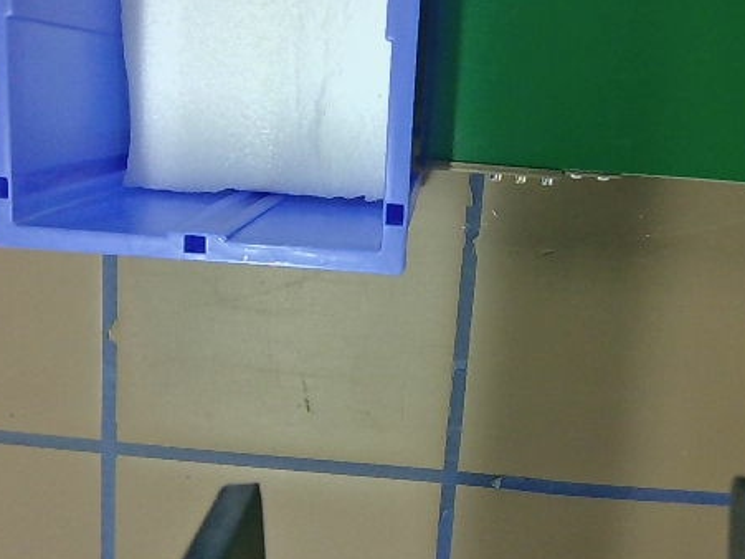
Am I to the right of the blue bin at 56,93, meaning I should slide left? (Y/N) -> Y.
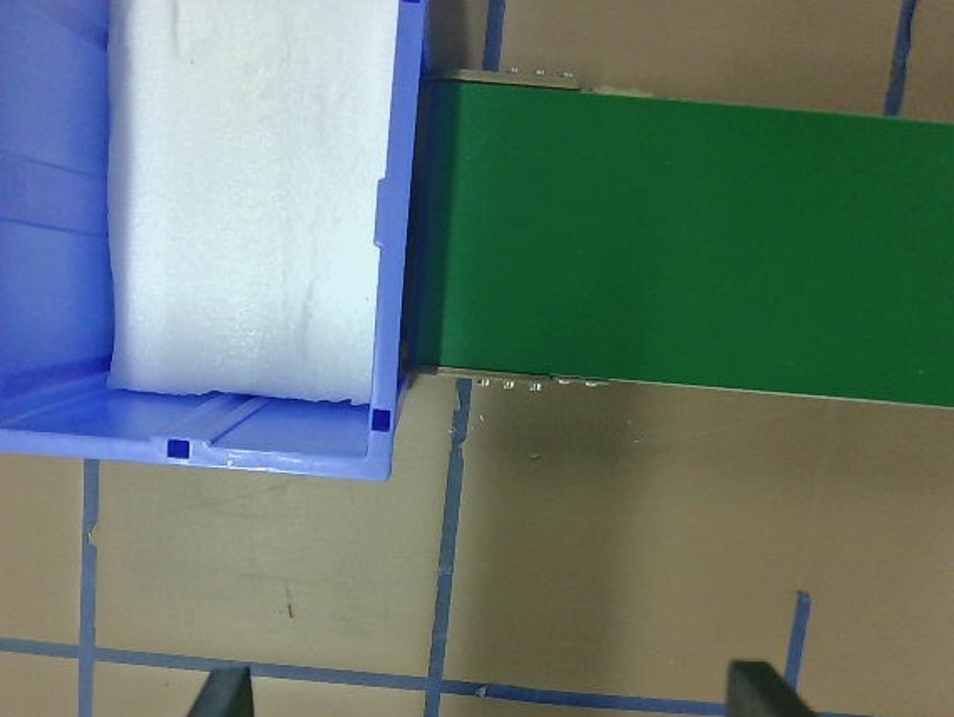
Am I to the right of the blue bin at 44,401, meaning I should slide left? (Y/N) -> Y.
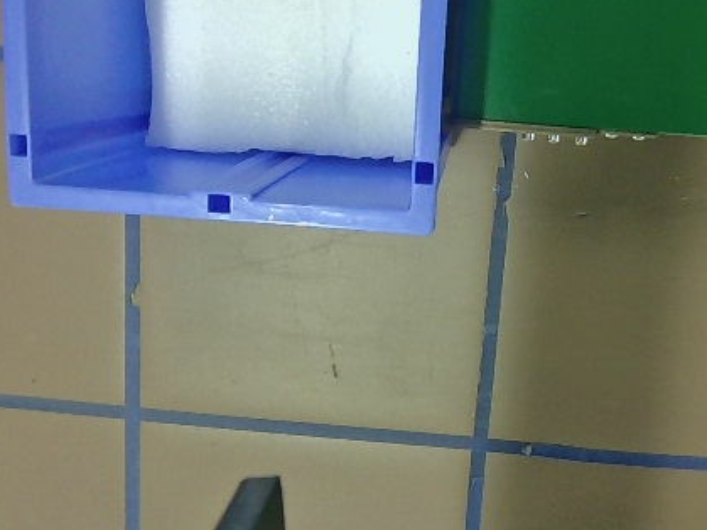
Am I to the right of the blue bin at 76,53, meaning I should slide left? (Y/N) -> Y.
